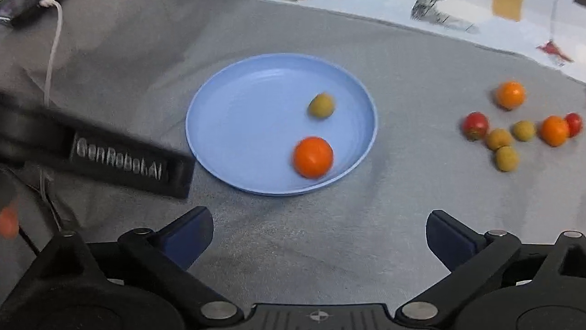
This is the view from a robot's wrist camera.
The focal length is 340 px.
What's the straight distance from the light blue plate located at 249,117 over to the orange fruit located at 509,95 in mm? Approximately 315 millimeters.
Is the breadth of the light blue plate located at 249,117 smaller than 140 millimeters? (Y/N) N
